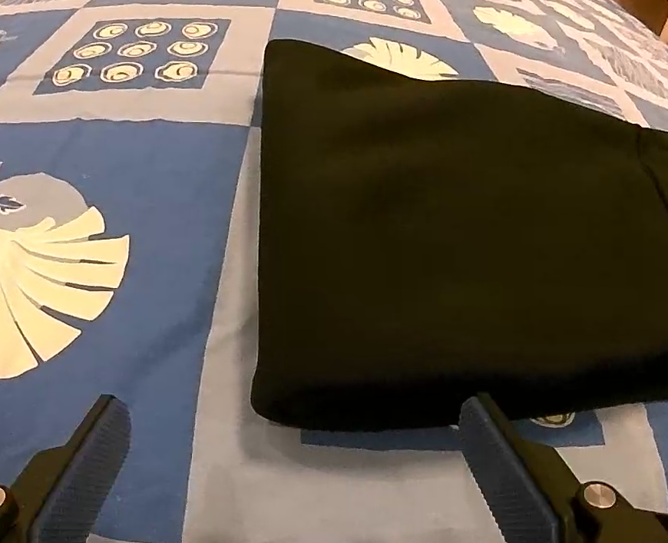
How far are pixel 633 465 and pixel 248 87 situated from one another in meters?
0.345

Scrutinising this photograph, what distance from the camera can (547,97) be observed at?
0.278 m

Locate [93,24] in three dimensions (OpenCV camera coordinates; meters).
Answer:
(-0.242, -0.256, 0.390)

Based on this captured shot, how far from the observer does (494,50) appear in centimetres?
48.4

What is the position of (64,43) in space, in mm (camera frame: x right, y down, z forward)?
(-254, -221, 358)

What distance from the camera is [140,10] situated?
0.420m

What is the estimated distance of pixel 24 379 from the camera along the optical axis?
6.32 inches

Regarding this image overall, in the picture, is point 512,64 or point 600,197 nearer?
point 600,197

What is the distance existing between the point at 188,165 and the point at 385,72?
13.6 cm

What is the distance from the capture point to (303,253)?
0.177 meters

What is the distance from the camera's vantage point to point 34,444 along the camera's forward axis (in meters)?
0.145

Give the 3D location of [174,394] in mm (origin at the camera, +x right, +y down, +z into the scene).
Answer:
(-62, 48, 172)

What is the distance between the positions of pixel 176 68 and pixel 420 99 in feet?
0.665

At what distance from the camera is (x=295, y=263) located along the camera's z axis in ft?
0.571

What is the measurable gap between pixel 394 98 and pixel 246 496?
215 millimetres

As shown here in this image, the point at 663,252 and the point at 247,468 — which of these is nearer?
the point at 247,468

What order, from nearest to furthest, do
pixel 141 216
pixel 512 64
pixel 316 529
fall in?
pixel 316 529
pixel 141 216
pixel 512 64

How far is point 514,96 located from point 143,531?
0.995 ft

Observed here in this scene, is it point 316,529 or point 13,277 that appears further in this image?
point 13,277

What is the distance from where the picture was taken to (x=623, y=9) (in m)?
1.077

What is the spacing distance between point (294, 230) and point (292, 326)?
0.045m

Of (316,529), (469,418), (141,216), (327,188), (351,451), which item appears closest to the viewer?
(469,418)

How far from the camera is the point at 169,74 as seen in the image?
1.077 feet
